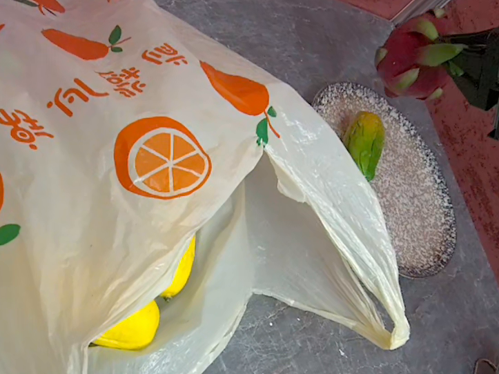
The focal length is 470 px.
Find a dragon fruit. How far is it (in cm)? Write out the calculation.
Location: (410, 59)
Edge pixels: (390, 34), (443, 89)
Apparent size = sqrt((443 - 390)**2 + (89 - 34)**2) = 76 px
Physical size ~ 7.9 cm
Depth = focal length * physical size / apparent size = 470 * 7.9 / 76 = 48.9 cm
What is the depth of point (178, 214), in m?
0.238
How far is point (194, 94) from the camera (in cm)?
29.1
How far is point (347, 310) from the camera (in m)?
0.404
